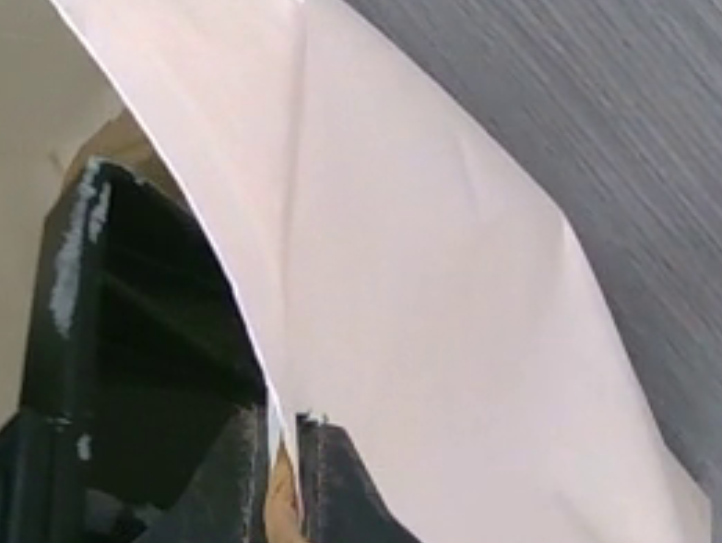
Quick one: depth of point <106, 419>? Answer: 0.173 m
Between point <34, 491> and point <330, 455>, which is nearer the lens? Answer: Point <330, 455>
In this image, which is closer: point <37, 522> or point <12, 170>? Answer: Point <37, 522>
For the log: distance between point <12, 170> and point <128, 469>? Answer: 0.209 m
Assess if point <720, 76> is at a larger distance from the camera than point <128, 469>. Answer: Yes
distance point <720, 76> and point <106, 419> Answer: 0.299 m
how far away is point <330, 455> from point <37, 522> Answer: 0.046 m
